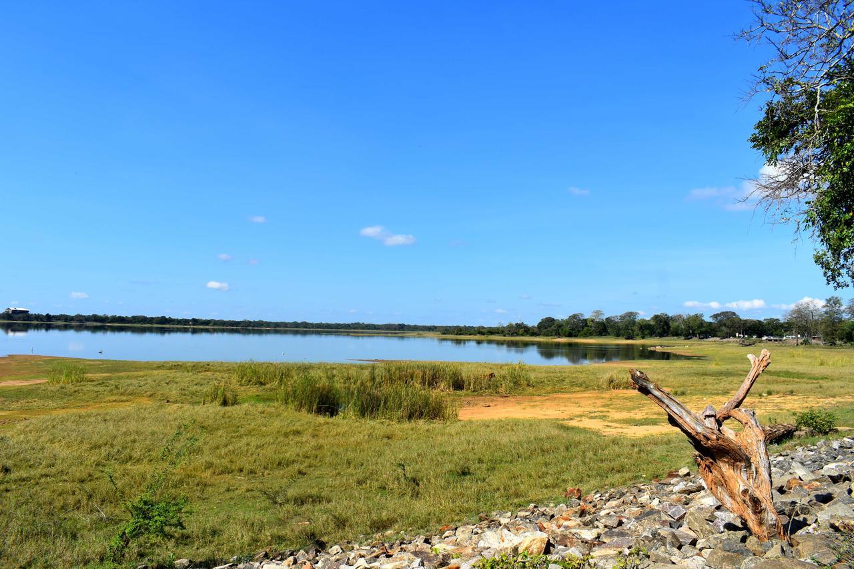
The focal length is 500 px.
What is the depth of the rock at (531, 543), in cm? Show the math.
Edges: (518, 543), (548, 542)
True size ≈ 28.4 cm
Apparent size = sqrt((548 - 518)^2 + (543 - 542)^2) = 30 px
Distance from the camera = focal length * true size / apparent size = 500 * 28.4 / 30 = 473.3 cm
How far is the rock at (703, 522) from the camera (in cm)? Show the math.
Edges: (684, 517), (714, 517)
True size ≈ 29.8 cm
Apparent size = 714 - 684 = 30 px
Distance from the camera = focal length * true size / apparent size = 500 * 29.8 / 30 = 496.7 cm
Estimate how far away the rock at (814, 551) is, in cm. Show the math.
Edges: (794, 549), (834, 550)
True size ≈ 32.3 cm
Apparent size = sqrt((834 - 794)^2 + (550 - 549)^2) = 40 px
Distance from the camera = focal length * true size / apparent size = 500 * 32.3 / 40 = 403.7 cm
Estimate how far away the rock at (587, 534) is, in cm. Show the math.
Edges: (569, 532), (602, 532)
True size ≈ 34.6 cm
Apparent size = 602 - 569 = 33 px
Distance from the camera = focal length * true size / apparent size = 500 * 34.6 / 33 = 524.2 cm
